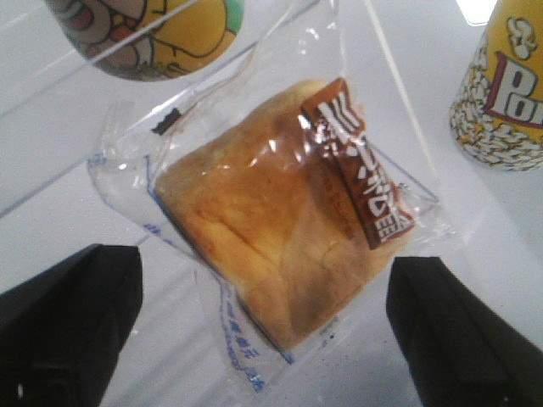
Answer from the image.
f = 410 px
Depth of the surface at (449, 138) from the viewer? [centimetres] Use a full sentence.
Measured from the camera, the surface at (449, 138) is 35.3 centimetres away.
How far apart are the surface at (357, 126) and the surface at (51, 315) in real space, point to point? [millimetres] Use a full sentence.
A string stretched from the surface at (357, 126) to the surface at (51, 315) would measure 94 millimetres.
